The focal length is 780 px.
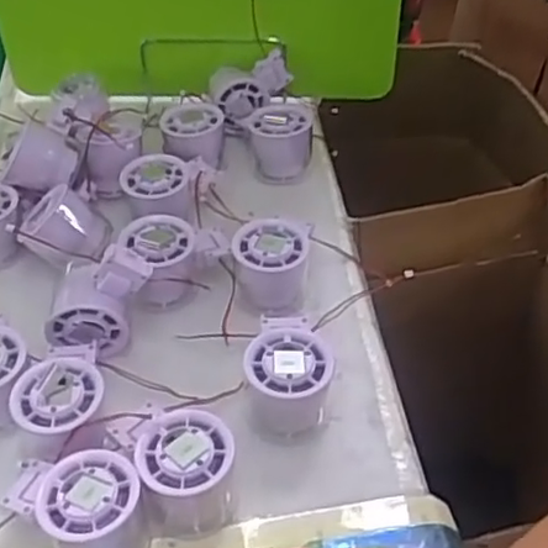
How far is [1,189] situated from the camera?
63.8 centimetres

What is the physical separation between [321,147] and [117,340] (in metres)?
0.288

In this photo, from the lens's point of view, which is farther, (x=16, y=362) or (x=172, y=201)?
(x=172, y=201)

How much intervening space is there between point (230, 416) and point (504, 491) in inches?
26.88

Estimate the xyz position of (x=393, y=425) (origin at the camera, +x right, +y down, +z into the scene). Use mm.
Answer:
(81, 103, 537)

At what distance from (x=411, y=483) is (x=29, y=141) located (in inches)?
15.94

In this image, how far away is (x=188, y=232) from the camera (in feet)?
1.982

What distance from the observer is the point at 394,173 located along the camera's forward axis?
125.2cm

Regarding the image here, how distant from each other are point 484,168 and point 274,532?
3.066 ft

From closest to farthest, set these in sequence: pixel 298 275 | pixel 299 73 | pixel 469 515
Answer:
pixel 298 275 < pixel 299 73 < pixel 469 515

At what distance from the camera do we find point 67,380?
0.507 metres

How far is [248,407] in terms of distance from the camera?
0.538 meters

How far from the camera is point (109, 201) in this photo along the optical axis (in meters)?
0.690

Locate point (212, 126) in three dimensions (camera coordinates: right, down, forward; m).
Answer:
(-0.055, -0.134, 0.695)

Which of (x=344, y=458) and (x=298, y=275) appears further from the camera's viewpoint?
(x=298, y=275)

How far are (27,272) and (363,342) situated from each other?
0.277m

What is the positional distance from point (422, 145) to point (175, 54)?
0.557m

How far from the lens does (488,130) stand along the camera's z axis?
123.8 centimetres

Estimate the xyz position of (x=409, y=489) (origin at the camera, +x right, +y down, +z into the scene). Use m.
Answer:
(0.085, 0.136, 0.501)

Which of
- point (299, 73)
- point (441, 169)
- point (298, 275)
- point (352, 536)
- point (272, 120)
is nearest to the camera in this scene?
point (352, 536)

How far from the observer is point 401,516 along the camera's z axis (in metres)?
0.487

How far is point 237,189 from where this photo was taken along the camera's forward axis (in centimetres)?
68.7

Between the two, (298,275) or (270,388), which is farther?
(298,275)
